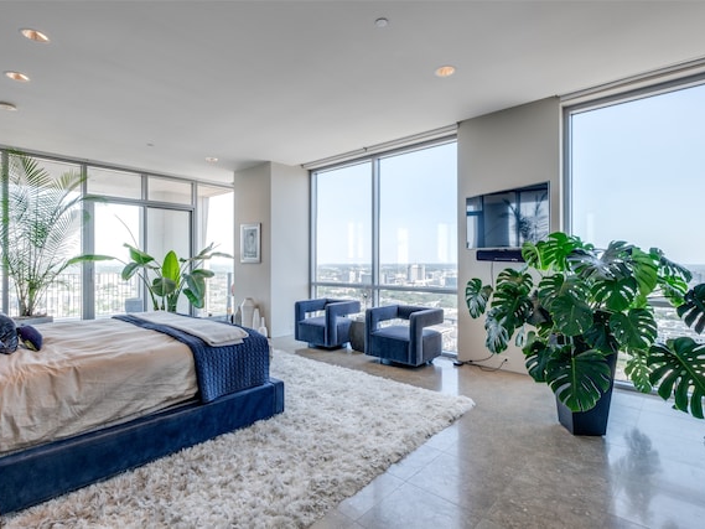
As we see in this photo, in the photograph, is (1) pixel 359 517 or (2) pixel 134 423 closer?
(1) pixel 359 517

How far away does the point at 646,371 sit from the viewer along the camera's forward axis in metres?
2.68

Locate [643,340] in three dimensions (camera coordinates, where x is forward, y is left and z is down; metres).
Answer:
(2.33, -1.76, 0.46)

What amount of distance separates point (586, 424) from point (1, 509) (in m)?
3.39

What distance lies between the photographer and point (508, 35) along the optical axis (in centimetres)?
275

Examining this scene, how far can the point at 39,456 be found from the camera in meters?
1.81

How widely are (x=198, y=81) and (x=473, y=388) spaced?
3.79 meters

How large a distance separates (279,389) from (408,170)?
3594 millimetres

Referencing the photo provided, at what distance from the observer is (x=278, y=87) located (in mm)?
3501

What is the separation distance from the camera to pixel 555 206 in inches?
151

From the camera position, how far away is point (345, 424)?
9.05 ft

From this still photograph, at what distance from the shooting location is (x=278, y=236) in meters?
6.09

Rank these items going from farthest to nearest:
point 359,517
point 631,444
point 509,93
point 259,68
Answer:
point 509,93, point 259,68, point 631,444, point 359,517

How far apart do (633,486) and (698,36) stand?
313cm

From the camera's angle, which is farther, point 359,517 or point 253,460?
point 253,460

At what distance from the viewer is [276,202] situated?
19.9 ft

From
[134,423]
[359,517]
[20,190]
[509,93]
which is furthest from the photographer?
[20,190]

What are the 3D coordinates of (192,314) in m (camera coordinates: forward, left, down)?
(6.87, 2.94, 0.91)

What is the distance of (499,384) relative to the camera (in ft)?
12.2

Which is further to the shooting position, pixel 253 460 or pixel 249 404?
pixel 249 404

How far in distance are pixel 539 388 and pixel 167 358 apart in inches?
128

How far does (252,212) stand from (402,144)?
2.70m

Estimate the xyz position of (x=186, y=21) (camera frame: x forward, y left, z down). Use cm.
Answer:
(251, 111, -163)
